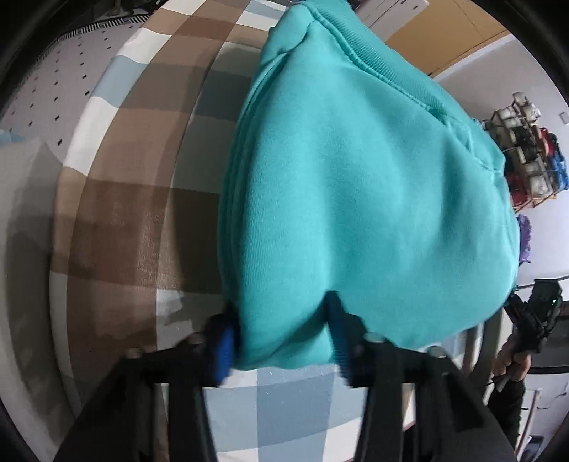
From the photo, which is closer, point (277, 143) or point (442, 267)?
point (277, 143)

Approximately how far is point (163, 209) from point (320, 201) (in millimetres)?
89

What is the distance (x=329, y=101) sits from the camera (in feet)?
0.374

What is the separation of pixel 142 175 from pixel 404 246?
0.580ft

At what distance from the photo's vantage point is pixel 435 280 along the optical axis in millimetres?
141

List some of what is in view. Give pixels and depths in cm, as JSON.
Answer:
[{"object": "teal fleece sweatshirt", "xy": [356, 198], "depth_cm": 11.8}, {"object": "checked bed cover", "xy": [134, 220], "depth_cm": 10.5}, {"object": "checked blanket", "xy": [117, 227], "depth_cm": 10.0}]

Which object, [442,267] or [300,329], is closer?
[300,329]

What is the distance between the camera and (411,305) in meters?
0.139

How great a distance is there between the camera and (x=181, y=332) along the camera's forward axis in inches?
4.20

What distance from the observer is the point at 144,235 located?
0.107 metres

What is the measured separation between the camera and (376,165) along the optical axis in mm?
124

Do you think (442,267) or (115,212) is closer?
(115,212)

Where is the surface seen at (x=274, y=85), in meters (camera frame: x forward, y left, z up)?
(0.103, 0.004, 0.092)

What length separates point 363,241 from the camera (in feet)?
0.402

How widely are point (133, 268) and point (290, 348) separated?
96 mm

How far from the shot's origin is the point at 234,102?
0.469 ft

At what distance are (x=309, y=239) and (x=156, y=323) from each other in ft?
0.316

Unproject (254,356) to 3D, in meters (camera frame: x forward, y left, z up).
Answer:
(0.094, 0.013, -0.055)
